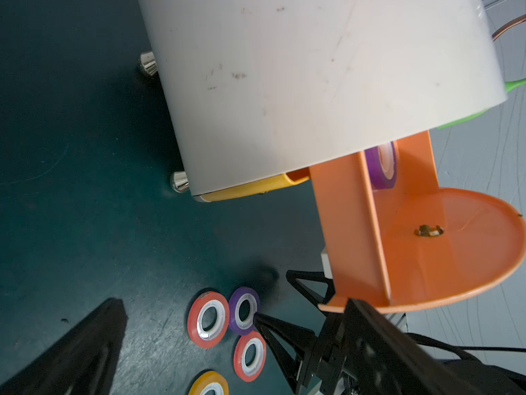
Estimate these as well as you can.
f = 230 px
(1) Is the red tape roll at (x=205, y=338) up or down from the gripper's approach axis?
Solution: It's down.
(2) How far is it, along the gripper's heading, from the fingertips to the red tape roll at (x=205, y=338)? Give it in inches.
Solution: 3.7 in along the approach axis.
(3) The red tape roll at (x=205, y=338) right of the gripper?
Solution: no
